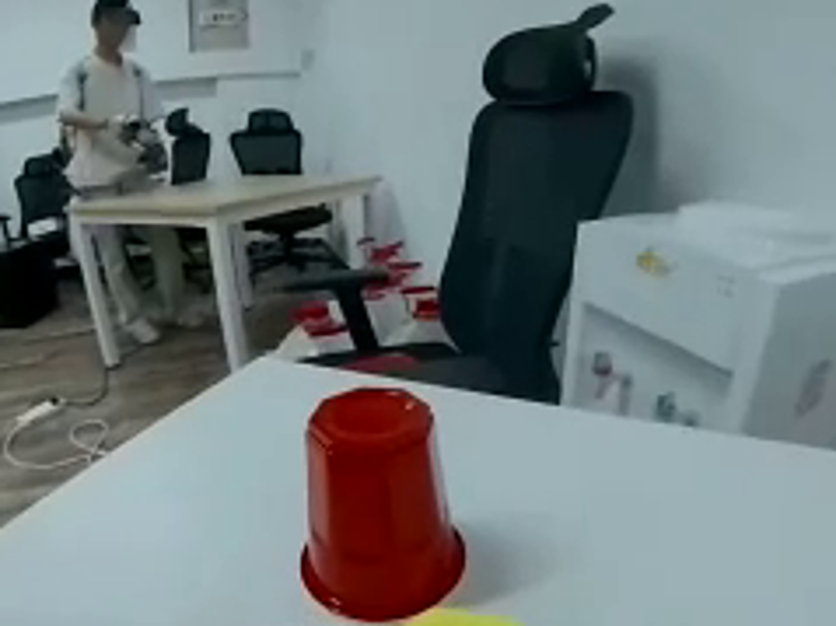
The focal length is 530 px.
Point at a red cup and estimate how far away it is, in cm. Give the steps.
Position in the image: (386, 554)
Edge pixels: (309, 505), (445, 505)
Size in pixels = 445 - 309 = 136 px
True size ~ 5.2 cm
Distance = focal length * true size / size in pixels = 530 * 5.2 / 136 = 20.3 cm
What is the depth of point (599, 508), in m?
0.271
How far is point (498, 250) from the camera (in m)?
1.031
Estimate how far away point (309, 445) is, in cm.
19.3
